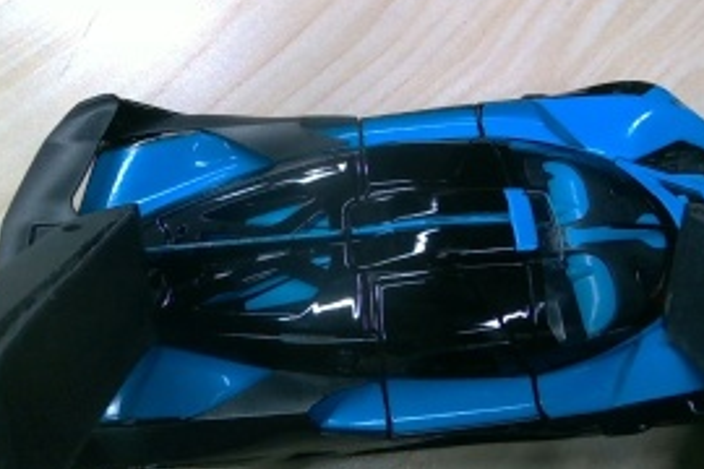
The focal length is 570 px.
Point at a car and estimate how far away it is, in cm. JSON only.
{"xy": [410, 259], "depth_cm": 9.3}
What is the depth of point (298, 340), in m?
0.09
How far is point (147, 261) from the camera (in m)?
0.08
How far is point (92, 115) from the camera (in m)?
0.11
